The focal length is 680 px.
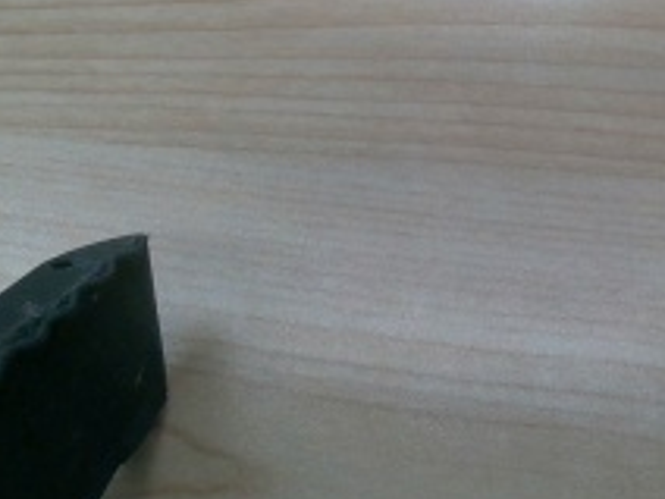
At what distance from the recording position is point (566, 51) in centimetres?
11.7

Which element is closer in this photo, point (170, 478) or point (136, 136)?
point (170, 478)

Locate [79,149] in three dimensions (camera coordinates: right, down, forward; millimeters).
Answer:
(-42, -17, 121)

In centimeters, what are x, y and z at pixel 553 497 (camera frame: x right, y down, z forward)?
(2.9, 3.3, 8.9)

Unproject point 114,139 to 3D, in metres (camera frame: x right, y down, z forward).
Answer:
(-0.036, -0.019, 0.121)

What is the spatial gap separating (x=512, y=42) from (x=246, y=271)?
0.203 ft

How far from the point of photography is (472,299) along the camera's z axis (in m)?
0.101

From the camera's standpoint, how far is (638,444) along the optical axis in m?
0.090

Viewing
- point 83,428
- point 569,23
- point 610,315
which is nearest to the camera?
point 83,428

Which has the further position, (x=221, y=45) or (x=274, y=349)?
(x=221, y=45)

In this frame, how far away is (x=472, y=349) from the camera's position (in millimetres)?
98

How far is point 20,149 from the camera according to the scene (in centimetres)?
12.3

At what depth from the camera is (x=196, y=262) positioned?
11.0 centimetres

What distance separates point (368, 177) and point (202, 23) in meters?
0.046

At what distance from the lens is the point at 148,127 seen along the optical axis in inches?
4.77

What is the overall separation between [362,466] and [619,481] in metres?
0.035

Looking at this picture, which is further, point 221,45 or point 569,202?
point 221,45

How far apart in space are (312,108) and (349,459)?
2.29 inches

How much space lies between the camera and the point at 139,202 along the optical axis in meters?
0.115

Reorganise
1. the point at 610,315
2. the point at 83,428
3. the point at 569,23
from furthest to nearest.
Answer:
the point at 569,23 → the point at 610,315 → the point at 83,428

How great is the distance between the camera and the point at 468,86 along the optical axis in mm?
116
